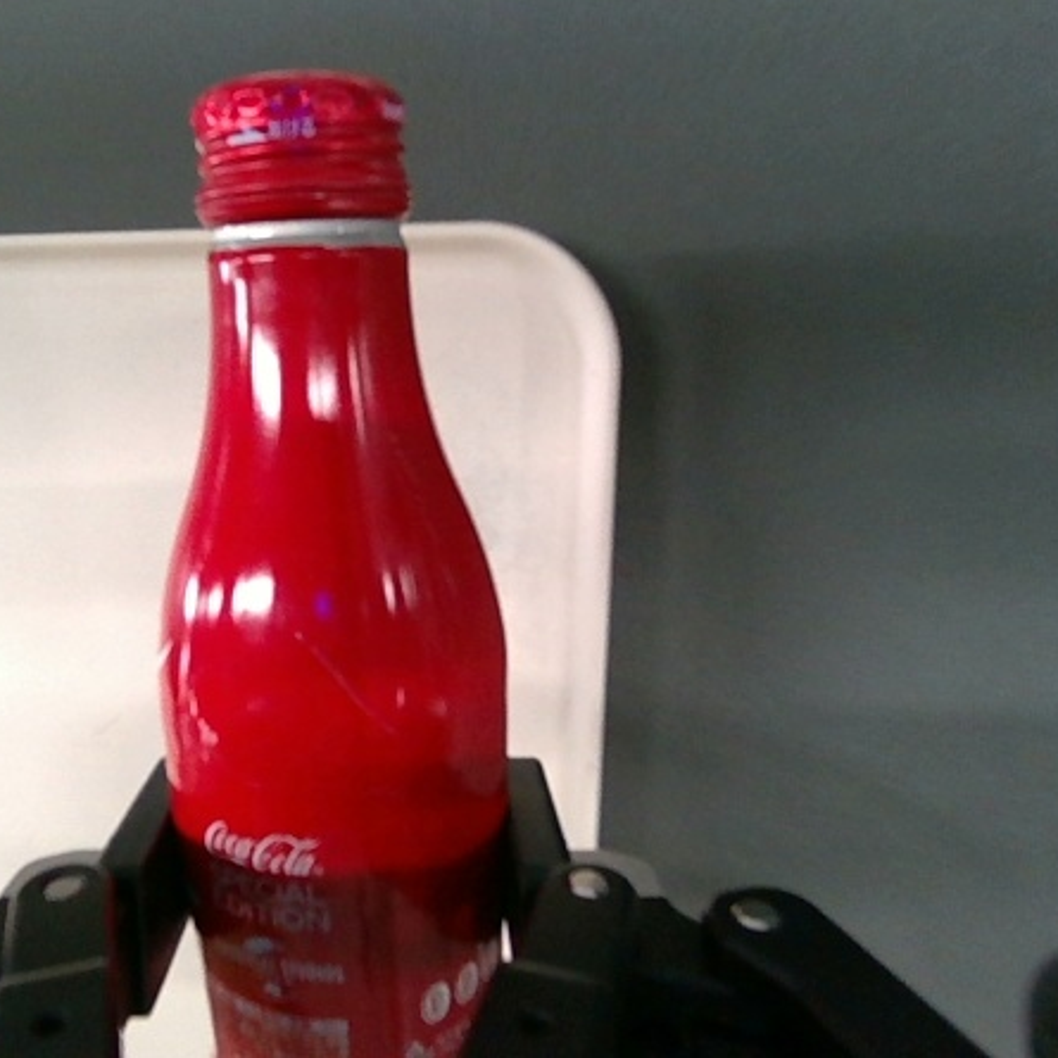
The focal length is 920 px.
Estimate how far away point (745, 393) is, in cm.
21.4
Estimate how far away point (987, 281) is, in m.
0.199
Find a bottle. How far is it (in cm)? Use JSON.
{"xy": [334, 647], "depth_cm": 10.9}
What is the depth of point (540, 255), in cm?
22.1
